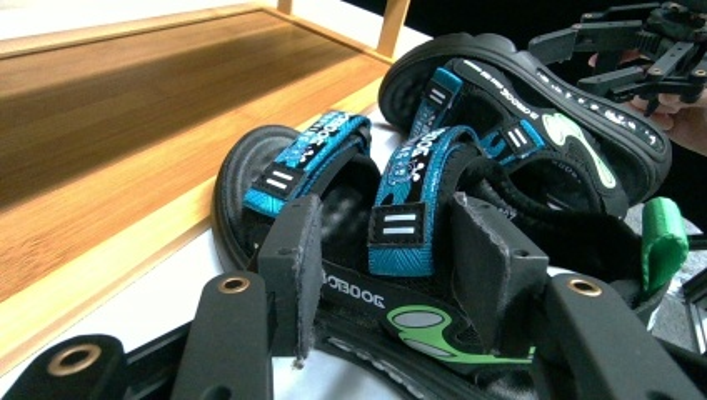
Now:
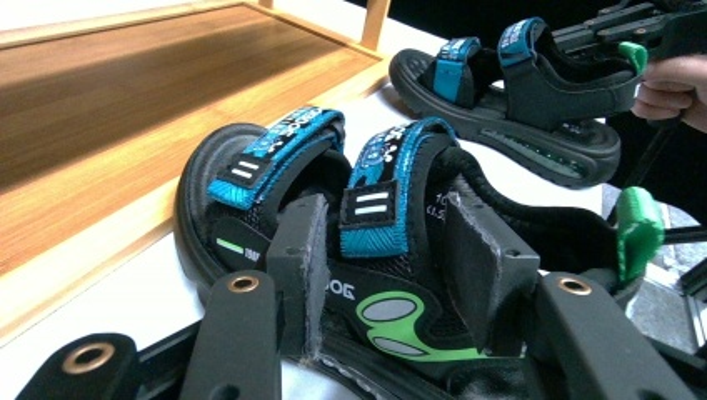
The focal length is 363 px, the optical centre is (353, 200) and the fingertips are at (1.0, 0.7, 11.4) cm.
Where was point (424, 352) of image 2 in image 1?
[453, 354]
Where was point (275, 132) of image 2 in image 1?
[305, 140]
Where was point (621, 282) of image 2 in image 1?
[644, 292]
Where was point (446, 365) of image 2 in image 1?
[473, 366]
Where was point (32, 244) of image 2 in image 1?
[86, 236]
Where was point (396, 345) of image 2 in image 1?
[427, 348]
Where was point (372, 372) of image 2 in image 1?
[405, 366]
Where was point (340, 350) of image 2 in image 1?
[374, 346]
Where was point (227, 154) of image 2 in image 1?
[259, 156]
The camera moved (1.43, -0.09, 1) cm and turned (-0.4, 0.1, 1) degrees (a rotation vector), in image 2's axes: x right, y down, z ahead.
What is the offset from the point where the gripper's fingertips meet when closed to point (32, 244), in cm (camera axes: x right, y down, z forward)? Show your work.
Same point in image 1: (86, 236)
Lens distortion: small
Corrected for the turn = (86, 236) rotated by (0.4, -0.1, -1) degrees = (86, 238)
Shift in x = 86 - 32 = 54 px
Pixels from centre = 86 - 353 = -267 px
Depth = (focal length × move right - pixels from centre × move ahead) / shift = (363 × 1.43 - (-267) × 1) / 54 = (519.09 - (-267)) / 54 = 786.09 / 54 = 14.6 cm
Right of the camera ≈ -13.1 cm
Down from the camera ≈ 1.8 cm
Offset = (right, down, depth) - fingertips = (-13.1, 1.8, 14.6) - (1.0, 0.7, 11.4) = (-14.1, 1.1, 3.2) cm
Between the fingers? no
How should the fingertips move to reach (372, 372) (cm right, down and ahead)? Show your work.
Same point in image 1: (405, 366)
Lens distortion: small
Corrected for the turn = (405, 366) rotated by (0.4, -0.1, -1) degrees = (407, 362)
Shift in x = 407 - 372 = 35 px
Pixels from centre = 407 - 353 = 54 px
Depth = (focal length × move right - pixels from centre × move ahead) / shift = (363 × 1.43 - 54 × 1) / 35 = (519.09 - 54) / 35 = 465.09 / 35 = 13.3 cm
Right of the camera = (x - centre x) × depth / focal length = (372 - 353) × 13.3 / 363 = 0.7 cm
Down from the camera = (y - centre y) × depth / focal length = (372 - 200) × 13.3 / 363 = 6.3 cm
Offset = (right, down, depth) - fingertips = (0.7, 6.3, 13.3) - (1.0, 0.7, 11.4) = (-0.3, 5.6, 1.9) cm
Between the fingers? no
